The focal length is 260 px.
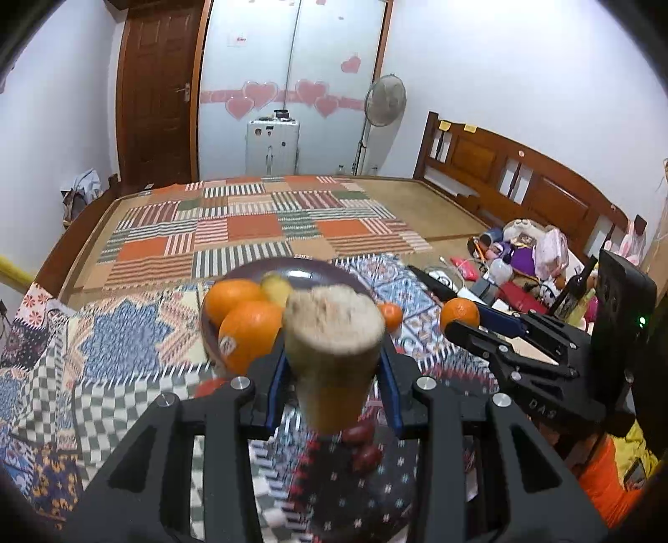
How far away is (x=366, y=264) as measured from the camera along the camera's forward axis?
399 mm

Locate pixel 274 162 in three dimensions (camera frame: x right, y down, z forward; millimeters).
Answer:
(-420, -738, 1632)

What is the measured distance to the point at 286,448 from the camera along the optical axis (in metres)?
0.168

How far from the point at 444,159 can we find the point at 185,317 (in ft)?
5.417

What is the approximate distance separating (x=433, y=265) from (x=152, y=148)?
104.39 inches

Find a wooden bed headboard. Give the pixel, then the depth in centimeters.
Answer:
[522, 184], 100.7 centimeters

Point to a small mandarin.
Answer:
(390, 315)

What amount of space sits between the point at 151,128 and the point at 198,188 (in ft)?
5.369

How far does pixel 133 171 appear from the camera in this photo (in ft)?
6.152

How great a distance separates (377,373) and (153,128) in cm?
279.1

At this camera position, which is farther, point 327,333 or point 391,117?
point 391,117

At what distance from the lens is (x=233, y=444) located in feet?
0.169

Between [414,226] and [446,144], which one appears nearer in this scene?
[414,226]

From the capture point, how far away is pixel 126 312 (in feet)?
0.807

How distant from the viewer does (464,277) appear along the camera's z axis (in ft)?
2.490

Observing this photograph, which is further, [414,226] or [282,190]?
[282,190]

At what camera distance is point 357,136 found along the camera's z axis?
2111 mm

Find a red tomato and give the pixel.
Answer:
(208,386)

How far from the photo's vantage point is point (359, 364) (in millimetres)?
85

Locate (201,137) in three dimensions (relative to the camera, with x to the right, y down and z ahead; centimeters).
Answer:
(-103.8, -102.4, 160.3)

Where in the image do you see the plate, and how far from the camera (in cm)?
(301,267), 33.7 cm
